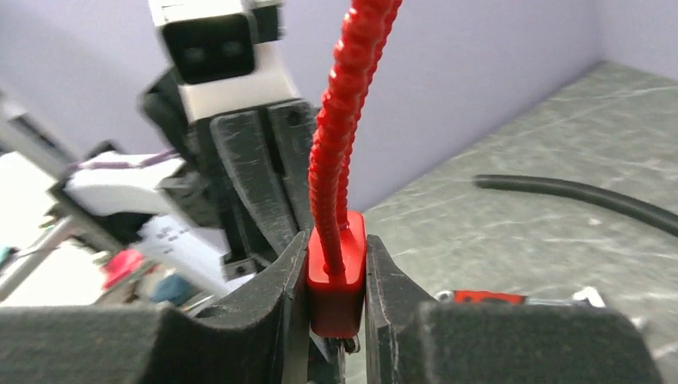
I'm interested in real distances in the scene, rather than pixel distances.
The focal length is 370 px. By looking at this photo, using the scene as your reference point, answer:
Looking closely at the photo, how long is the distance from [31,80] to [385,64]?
62.8 cm

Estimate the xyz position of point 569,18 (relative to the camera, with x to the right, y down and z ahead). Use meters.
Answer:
(0.451, -0.340, 0.706)

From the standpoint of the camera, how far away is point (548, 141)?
667mm

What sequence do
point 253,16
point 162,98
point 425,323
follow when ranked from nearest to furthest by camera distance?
point 425,323, point 253,16, point 162,98

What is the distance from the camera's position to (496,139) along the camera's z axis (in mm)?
755

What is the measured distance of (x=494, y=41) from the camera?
71.4 cm

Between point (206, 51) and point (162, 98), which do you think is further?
point (162, 98)

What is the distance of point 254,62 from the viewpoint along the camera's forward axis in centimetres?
19.3

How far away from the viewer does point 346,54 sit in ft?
0.179

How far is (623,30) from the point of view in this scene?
0.661m

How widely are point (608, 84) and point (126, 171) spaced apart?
2.648 ft

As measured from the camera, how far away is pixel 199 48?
17.8 cm

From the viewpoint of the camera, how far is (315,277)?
0.358 ft

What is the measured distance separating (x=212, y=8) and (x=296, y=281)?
135mm

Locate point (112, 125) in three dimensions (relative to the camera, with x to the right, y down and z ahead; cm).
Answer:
(-42.7, -12.6, 72.0)

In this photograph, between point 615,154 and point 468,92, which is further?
point 468,92

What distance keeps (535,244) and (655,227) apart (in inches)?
5.67

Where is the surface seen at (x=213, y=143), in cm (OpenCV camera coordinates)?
(-6.3, -2.4, 19.1)

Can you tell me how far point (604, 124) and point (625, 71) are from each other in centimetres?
15.2

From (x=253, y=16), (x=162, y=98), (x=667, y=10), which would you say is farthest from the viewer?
(x=667, y=10)

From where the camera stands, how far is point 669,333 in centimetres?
37.2

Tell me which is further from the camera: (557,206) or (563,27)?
(563,27)

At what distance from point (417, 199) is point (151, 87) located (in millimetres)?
599
